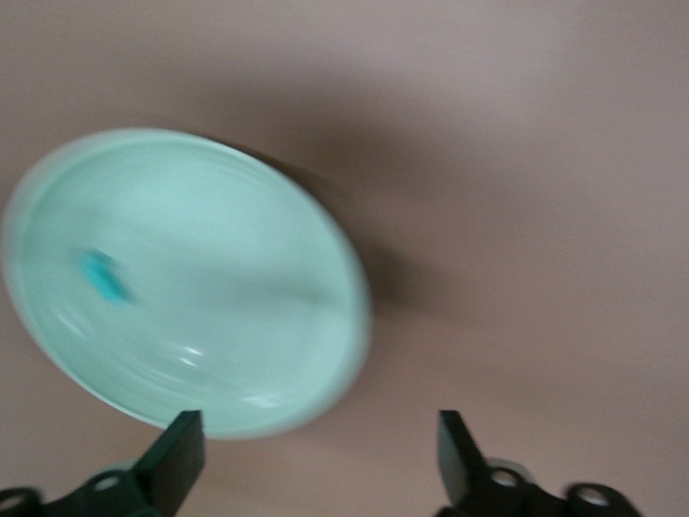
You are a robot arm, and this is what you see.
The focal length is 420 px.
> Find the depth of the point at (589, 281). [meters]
Roughly 0.242 m.
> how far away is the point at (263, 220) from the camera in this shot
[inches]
9.0 in from the camera.
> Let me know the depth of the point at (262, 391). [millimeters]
Roughly 278 mm from the viewpoint.
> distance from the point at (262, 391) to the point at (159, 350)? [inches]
Approximately 2.9 in.
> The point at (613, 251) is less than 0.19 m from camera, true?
No
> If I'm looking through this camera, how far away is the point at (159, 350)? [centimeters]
27.4 cm or so.
